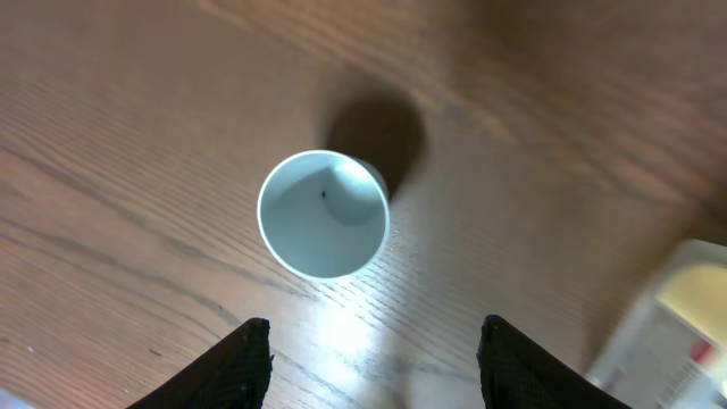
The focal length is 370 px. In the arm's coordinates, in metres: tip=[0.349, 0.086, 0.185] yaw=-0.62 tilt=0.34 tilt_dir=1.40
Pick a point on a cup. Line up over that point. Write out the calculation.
Cup: at (324, 197)
Going straight down, the gripper lands at: (403, 211)
Error right in the picture ≈ -0.064 m
Error up in the picture ≈ 0.009 m
Picture right, in the arm's axes = (cos(yaw), sin(yaw)) = (cos(-0.62), sin(-0.62)) = (0.814, -0.581)
Picture up, in the arm's axes = (-sin(yaw), cos(yaw)) = (0.581, 0.814)
Move = error right * picture right + error up * picture up = -0.064 * (0.814, -0.581) + 0.009 * (0.581, 0.814) = (-0.047, 0.045) m
Goal = tip + move = (0.349, 0.086) + (-0.047, 0.045) = (0.302, 0.131) m
Length of the move = sqrt((-0.047)^2 + 0.045^2) = 0.065 m
Lined up already (within 0.02 m)? 0.065 >= 0.02, so no
